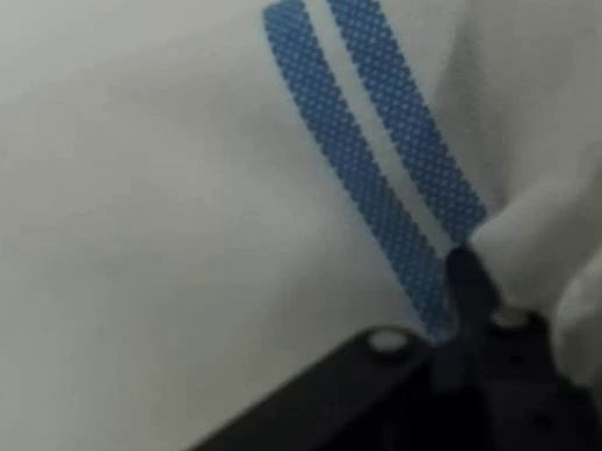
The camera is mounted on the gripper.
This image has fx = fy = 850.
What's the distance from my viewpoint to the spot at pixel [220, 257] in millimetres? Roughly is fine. 189
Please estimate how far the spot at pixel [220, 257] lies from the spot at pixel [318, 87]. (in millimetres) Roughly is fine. 43
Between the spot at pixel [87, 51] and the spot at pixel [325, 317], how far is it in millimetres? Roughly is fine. 86
